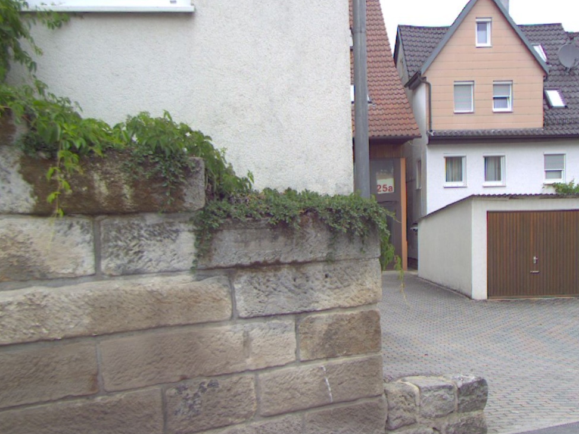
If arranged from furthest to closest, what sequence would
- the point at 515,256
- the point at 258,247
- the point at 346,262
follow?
the point at 515,256 > the point at 346,262 > the point at 258,247

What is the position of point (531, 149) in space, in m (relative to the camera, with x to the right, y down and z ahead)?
(9.06, -2.40, 22.13)

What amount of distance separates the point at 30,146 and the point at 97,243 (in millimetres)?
589

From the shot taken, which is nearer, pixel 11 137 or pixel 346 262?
pixel 11 137

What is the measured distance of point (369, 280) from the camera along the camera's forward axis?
160 inches

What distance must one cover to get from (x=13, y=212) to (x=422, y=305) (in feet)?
37.5

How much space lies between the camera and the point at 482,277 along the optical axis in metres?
14.4

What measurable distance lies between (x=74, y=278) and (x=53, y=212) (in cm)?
35

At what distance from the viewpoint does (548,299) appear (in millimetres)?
13592

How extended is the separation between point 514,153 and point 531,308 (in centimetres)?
1086

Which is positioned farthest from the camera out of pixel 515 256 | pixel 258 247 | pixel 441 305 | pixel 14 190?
pixel 515 256

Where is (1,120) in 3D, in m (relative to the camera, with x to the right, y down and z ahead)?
(-1.45, -0.46, 3.03)

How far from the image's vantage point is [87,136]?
3331 millimetres

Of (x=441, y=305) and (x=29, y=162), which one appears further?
(x=441, y=305)

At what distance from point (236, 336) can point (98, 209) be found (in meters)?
1.10

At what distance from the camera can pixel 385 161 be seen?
22.3 metres

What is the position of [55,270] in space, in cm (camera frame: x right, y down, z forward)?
(-124, 28, 313)

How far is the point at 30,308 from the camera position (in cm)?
307

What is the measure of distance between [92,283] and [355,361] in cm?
180

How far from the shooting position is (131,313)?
3.32 metres

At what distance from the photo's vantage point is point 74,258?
319 centimetres

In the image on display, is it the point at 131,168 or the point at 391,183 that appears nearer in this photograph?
the point at 131,168

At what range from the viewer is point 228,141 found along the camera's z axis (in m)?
4.21
